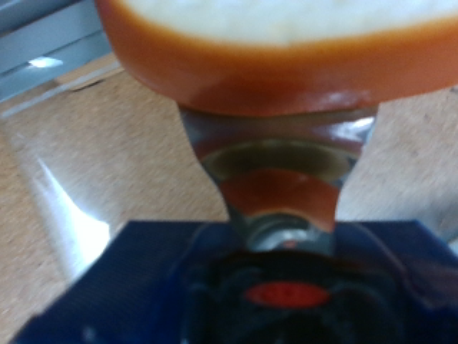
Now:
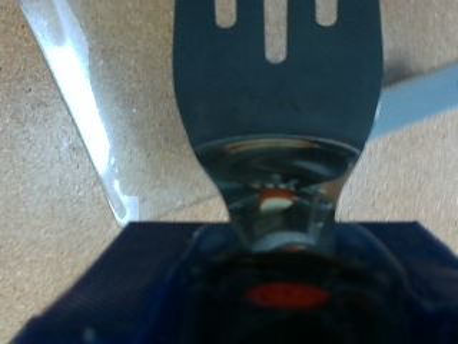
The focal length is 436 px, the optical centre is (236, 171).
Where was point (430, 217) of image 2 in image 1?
out of view
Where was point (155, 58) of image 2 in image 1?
[179, 216]
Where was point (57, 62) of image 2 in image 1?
[74, 230]
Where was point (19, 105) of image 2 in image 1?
[31, 281]
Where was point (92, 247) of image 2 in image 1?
out of view
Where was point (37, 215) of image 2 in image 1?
out of view
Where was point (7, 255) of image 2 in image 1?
out of view
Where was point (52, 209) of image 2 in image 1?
out of view
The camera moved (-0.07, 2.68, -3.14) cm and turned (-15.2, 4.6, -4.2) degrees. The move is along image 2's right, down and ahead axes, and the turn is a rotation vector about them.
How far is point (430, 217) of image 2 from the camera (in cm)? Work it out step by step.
Same point in image 1: out of view, so can't triangulate
Depth by eye ≈ 29.7 cm
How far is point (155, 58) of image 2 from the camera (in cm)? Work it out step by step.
Same point in image 1: (179, 216)
Lens distortion: small
With the camera's turn undone = (179, 216) rotated by (15.2, -4.6, 4.2) degrees = (143, 94)
Shift in y = 94 − 58 = 36 px
Pixels from centre = 94 − 171 = -77 px
Depth = (focal length × move down − pixels from centre × move ahead) / shift = (436 × 2.68 − (-77) × (-3.14)) / 36 = (1168.48 − 241.78) / 36 = 926.7 / 36 = 25.7 cm
